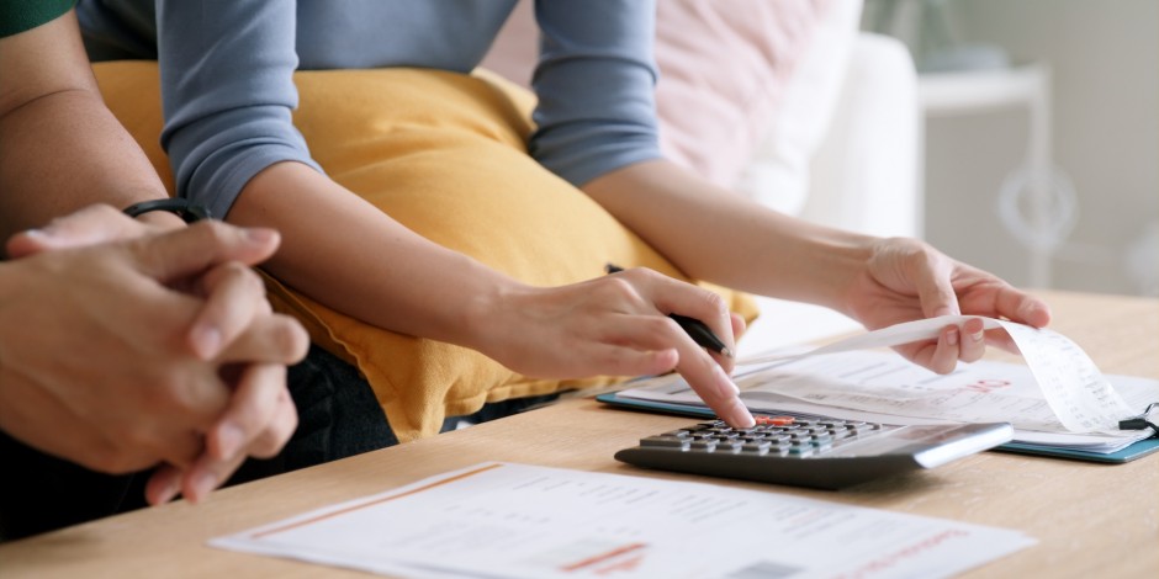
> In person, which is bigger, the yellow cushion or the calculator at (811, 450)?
The bigger one is the yellow cushion.
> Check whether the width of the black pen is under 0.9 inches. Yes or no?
Yes.
